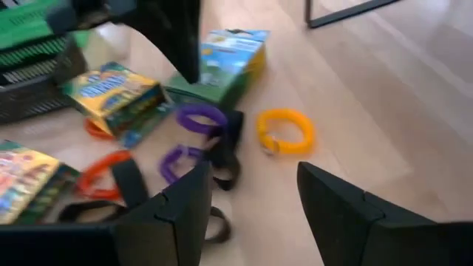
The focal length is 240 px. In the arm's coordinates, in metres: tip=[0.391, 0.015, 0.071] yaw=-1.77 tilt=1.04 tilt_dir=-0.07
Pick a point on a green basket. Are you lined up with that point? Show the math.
Green basket: at (33, 28)
Going straight down, the gripper lands at: (275, 227)
Error right in the picture ≈ -0.313 m
Error up in the picture ≈ 0.274 m
Picture right, in the arm's axes = (cos(yaw), sin(yaw)) = (cos(-1.77), sin(-1.77)) = (-0.198, -0.980)
Picture up, in the arm's axes = (-sin(yaw), cos(yaw)) = (0.980, -0.198)
Move = error right × picture right + error up × picture up = -0.313 × (-0.198, -0.980) + 0.274 × (0.980, -0.198) = (0.330, 0.252) m
New position = tip + move = (0.391, 0.015) + (0.330, 0.252) = (0.721, 0.267) m
Distance to move = √(0.330² + 0.252²) = 0.415 m
Lined up (within 0.02 m)? 0.415 ≥ 0.02, so no
